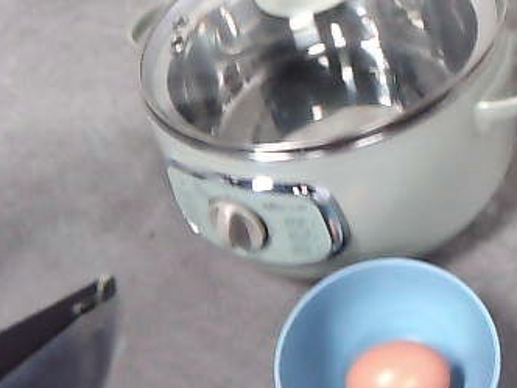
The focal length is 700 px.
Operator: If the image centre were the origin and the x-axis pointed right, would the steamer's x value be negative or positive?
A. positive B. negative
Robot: A
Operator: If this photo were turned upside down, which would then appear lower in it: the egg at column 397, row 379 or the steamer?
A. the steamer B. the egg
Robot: A
